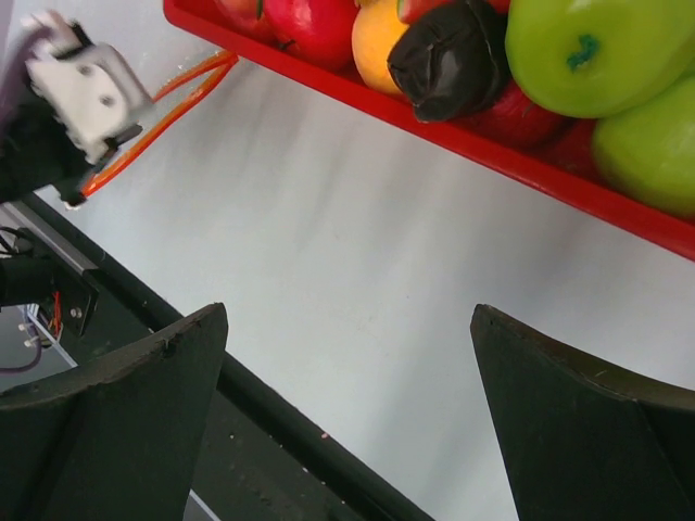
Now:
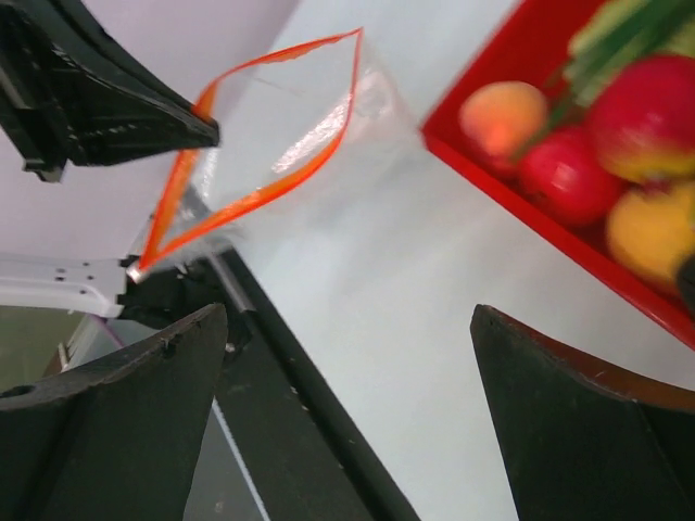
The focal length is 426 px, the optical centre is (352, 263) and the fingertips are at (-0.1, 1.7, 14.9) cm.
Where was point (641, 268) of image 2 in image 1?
[382, 81]
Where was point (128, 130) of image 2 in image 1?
out of view
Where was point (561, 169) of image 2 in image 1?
[302, 8]
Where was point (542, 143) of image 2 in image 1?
out of view
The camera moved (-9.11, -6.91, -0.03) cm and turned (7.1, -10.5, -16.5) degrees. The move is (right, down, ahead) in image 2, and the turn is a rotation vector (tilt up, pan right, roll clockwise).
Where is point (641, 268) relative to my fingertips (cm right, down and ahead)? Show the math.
Match in image 1: (382, 81)
Lens distortion: small
Corrected for the turn = (382, 81) rotated by (-7.1, 10.5, 16.5) degrees = (502, 161)
Disparity in x = 502 - 641 = -139 px
Pixels from centre = 502 - 352 = 150 px
Depth = (focal length * move right - pixels from centre * move ahead) / disparity = (426 * (-9.11) - 150 * (-0.03)) / (-139) = (-3880.86 - (-4.5)) / (-139) = -3876.36 / (-139) = 27.9 cm
Right of the camera: about 19.2 cm
Down from the camera: about 0.3 cm
Offset = (right, down, depth) - fingertips = (19.2, 0.3, 27.9) - (-0.1, 1.7, 14.9) = (19.3, -1.4, 13.0) cm
Between the fingers? no
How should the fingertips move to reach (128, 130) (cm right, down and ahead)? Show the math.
Match in image 1: out of view, so can't triangulate
Depth by eye: about 25.6 cm
Right of the camera: about -13.6 cm
Down from the camera: about -8.1 cm
Offset = (right, down, depth) - fingertips = (-13.6, -8.1, 25.6) - (-0.1, 1.7, 14.9) = (-13.5, -9.8, 10.7) cm
Between the fingers? no
